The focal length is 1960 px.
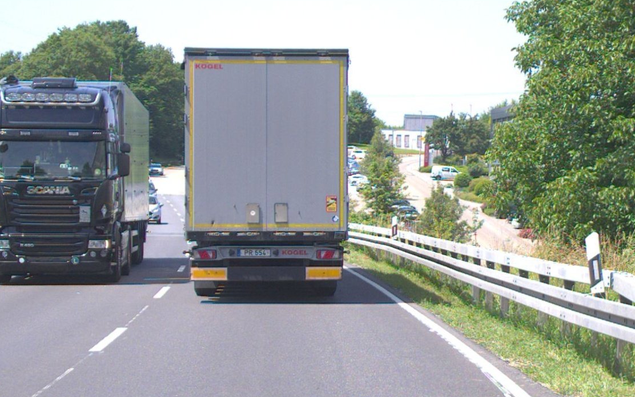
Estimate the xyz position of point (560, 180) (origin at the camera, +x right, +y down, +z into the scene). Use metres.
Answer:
(6.20, -0.44, 49.86)

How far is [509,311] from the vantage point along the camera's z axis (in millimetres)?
27835

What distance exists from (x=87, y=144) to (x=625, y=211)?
1333 cm

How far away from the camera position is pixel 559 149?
4886 cm

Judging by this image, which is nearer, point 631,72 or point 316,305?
point 316,305

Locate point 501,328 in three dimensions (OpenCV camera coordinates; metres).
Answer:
(2.40, 1.68, 25.44)

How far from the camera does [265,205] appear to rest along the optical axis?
29.9m

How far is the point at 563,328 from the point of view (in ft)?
75.4

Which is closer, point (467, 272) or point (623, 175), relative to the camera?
point (467, 272)

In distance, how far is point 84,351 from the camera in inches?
834

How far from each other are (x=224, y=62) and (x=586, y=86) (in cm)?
1872

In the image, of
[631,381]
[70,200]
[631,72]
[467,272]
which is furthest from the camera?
[631,72]

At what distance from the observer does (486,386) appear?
56.0 ft

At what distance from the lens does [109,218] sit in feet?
126

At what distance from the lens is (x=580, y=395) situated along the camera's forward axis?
1613cm

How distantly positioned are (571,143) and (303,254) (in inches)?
779

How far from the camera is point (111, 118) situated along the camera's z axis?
38761 millimetres

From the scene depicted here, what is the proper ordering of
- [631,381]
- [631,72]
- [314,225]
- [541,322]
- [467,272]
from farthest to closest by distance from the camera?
[631,72]
[467,272]
[314,225]
[541,322]
[631,381]

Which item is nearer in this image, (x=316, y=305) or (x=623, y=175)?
(x=316, y=305)

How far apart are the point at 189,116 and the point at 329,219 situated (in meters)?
2.64

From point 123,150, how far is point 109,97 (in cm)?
178

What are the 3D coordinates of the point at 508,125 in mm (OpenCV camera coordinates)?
(5092, -1933, 52114)

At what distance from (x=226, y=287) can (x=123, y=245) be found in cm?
698
